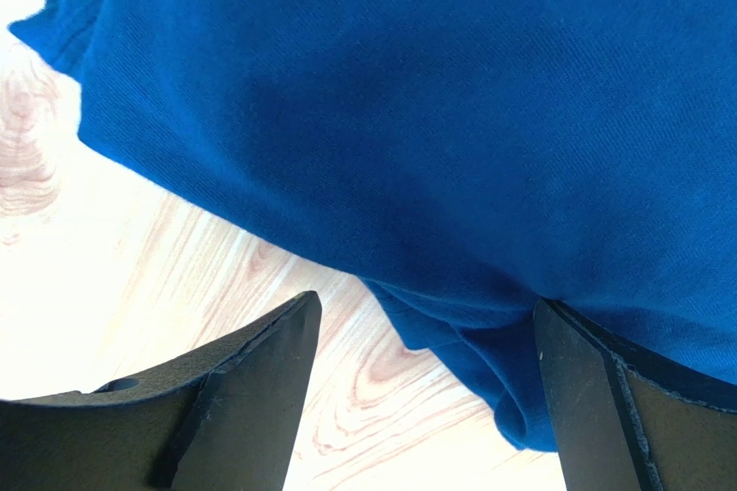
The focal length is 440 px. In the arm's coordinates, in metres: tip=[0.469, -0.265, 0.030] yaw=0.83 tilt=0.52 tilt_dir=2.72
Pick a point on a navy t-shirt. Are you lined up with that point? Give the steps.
Navy t-shirt: at (519, 153)
Going straight down, the gripper lands at: (428, 303)
Error right in the picture ≈ 0.026 m
Error up in the picture ≈ 0.051 m
Picture right, in the arm's axes = (cos(yaw), sin(yaw)) = (cos(0.83), sin(0.83)) = (0.675, 0.738)
Picture up, in the arm's axes = (-sin(yaw), cos(yaw)) = (-0.738, 0.675)
Move = error right × picture right + error up × picture up = 0.026 × (0.675, 0.738) + 0.051 × (-0.738, 0.675) = (-0.020, 0.054) m
Target = tip + move = (0.469, -0.265) + (-0.020, 0.054) = (0.449, -0.211) m
Length of the move = √((-0.020)² + 0.054²) = 0.058 m
Lined up (within 0.02 m)? 0.058 ≥ 0.02, so no
